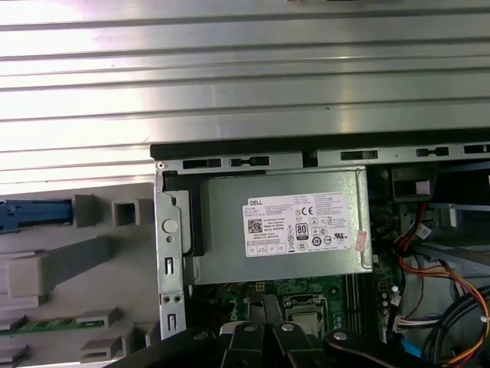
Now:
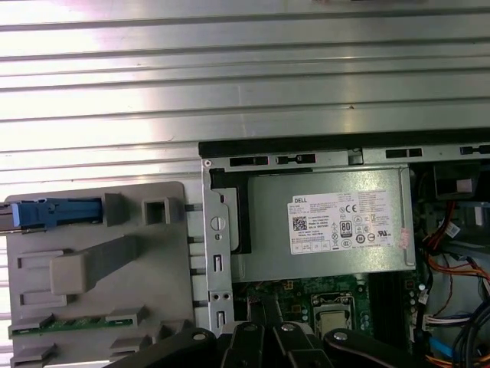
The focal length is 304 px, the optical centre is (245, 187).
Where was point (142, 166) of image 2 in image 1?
[116, 167]
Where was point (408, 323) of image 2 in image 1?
[381, 324]
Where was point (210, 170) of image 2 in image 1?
[164, 172]
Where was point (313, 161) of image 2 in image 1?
[267, 163]
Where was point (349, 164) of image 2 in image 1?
[304, 166]
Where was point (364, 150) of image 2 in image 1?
[319, 152]
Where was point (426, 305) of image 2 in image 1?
[398, 307]
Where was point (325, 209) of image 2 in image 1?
[280, 212]
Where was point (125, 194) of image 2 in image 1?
[98, 195]
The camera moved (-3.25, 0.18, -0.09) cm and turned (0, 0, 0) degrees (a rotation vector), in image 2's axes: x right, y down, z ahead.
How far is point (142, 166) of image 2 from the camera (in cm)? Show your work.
Same point in image 1: (116, 167)
Lens distortion: small
Without the rotation = (116, 167) rotated by (0, 0, 0) degrees = (116, 167)
Shift in x = 116 - 142 = -26 px
Pixels from centre = 116 - 245 = -129 px
Depth = (focal length × move right - pixels from centre × move ahead) / shift = (304 × (-3.25) - (-129) × (-0.09)) / (-26) = (-988 - 11.61) / (-26) = -999.61 / (-26) = 38.4 cm
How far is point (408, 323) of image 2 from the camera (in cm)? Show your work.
Same point in image 1: (381, 324)
Lens distortion: small
Without the rotation = (381, 324) rotated by (0, 0, 0) degrees = (381, 324)
Shift in x = 381 - 408 = -27 px
Pixels from centre = 381 - 245 = 136 px
Depth = (focal length × move right - pixels from centre × move ahead) / shift = (304 × (-3.25) - 136 × (-0.09)) / (-27) = (-988 - (-12.24)) / (-27) = -975.76 / (-27) = 36.1 cm
